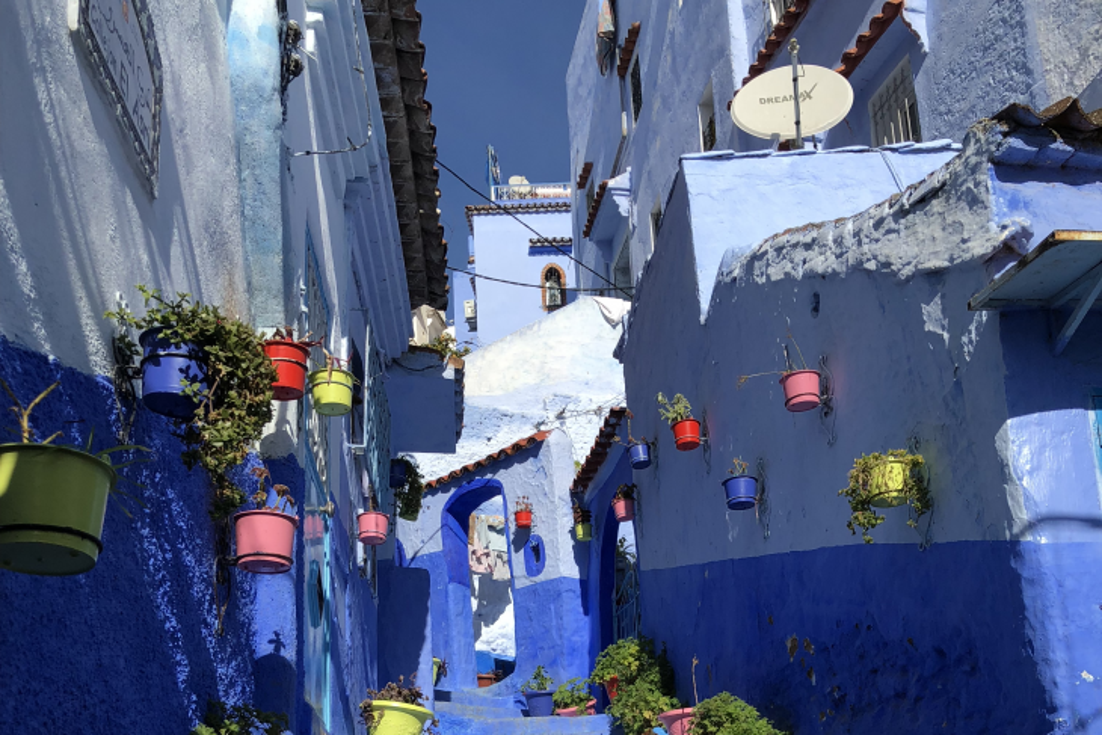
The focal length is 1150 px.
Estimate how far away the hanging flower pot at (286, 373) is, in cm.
541.0
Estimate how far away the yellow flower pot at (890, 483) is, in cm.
611.7
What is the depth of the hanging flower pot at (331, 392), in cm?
675.0
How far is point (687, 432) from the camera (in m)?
10.23
